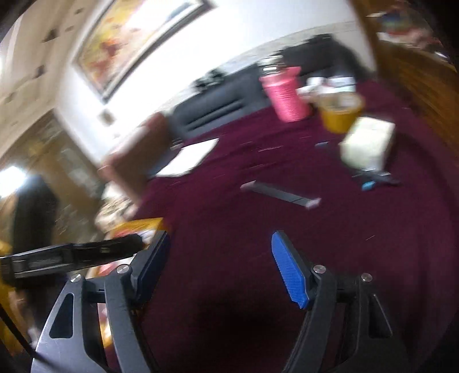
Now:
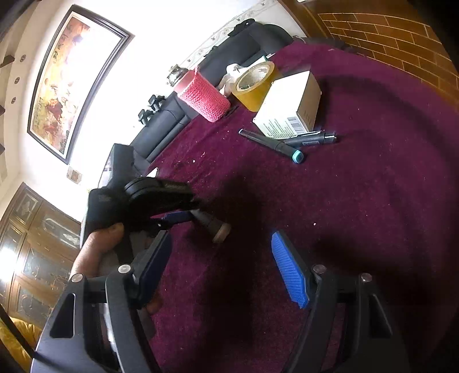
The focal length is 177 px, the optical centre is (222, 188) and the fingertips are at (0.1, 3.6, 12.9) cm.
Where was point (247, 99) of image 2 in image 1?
[332, 119]
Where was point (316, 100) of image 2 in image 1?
[389, 149]
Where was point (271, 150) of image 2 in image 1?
[346, 171]
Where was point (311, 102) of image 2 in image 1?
[387, 149]
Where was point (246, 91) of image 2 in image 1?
[336, 113]
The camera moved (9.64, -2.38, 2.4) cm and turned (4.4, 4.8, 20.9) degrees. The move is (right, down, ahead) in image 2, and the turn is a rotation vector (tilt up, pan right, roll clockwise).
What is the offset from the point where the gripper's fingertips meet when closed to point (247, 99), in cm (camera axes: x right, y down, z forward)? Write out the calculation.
Same point in image 1: (332, 119)
Lens distortion: too large to triangulate
Depth ~ 29.5 cm
Right of the camera ~ 4.7 cm
Down from the camera ~ -16.3 cm
Offset = (right, down, depth) - fingertips = (4.7, -16.3, 29.5) - (0.1, 3.6, 12.9) = (4.6, -19.9, 16.6) cm
Would the fingertips close on that exact spot? no
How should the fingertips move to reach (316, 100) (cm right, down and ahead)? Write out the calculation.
Same point in image 1: (389, 149)
Lens distortion: too large to triangulate
Depth ~ 19.6 cm
Right of the camera ~ 13.0 cm
Down from the camera ~ -12.0 cm
Offset = (right, down, depth) - fingertips = (13.0, -12.0, 19.6) - (0.1, 3.6, 12.9) = (12.9, -15.6, 6.7) cm
Would the fingertips close on that exact spot? no
